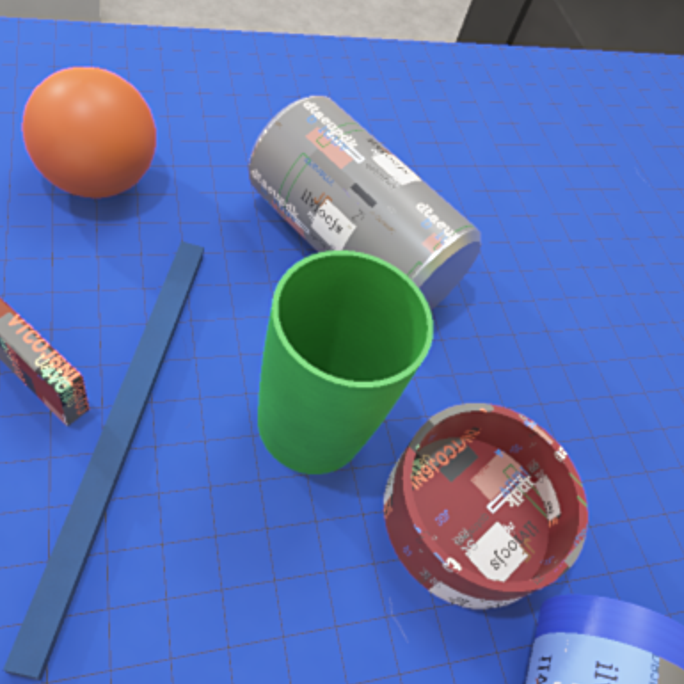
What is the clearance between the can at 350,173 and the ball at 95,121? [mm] roughly 51 mm
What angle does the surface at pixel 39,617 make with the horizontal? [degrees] roughly 0°
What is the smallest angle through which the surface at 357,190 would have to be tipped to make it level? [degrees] roughly 31°
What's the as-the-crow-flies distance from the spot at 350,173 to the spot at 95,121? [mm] roughly 127 mm
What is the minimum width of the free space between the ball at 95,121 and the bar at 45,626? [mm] roughly 40 mm
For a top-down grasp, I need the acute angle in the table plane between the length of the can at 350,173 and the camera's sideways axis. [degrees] roughly 47°
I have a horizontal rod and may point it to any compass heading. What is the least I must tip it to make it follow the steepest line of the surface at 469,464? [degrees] roughly 0°
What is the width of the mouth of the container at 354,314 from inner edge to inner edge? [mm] roughly 58 mm
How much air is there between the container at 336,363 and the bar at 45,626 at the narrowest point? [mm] roughly 50 mm
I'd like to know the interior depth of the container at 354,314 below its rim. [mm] roughly 90 mm
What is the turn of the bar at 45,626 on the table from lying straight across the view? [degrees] roughly 80°
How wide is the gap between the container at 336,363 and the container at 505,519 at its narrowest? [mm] roughly 15 mm
